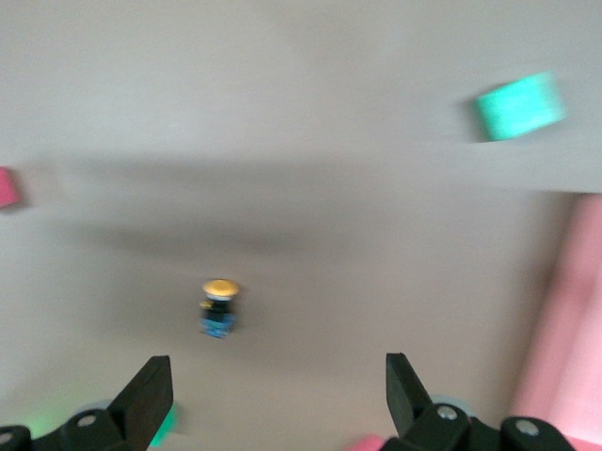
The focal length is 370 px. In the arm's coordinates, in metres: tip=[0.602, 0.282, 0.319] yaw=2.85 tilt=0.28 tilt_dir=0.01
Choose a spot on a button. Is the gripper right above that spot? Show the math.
Button: at (217, 308)
Where the gripper would land: (357, 226)
Offset right in the image ~ -0.193 m
Offset up in the image ~ -0.124 m
Image right, in the arm's axes = (cos(yaw), sin(yaw)) = (cos(2.85), sin(2.85)) = (-0.958, 0.287)
Image up, in the arm's axes = (-sin(yaw), cos(yaw)) = (-0.287, -0.958)
Move = offset right * image right + offset up * image up = -0.193 * (-0.958, 0.287) + (-0.124) * (-0.287, -0.958) = (0.220, 0.063) m
Target = tip + move = (0.602, 0.282) + (0.220, 0.063) = (0.822, 0.345) m
Distance to move = sqrt(0.220**2 + 0.063**2) = 0.229 m
Lined up (within 0.02 m)? 0.229 >= 0.02, so no
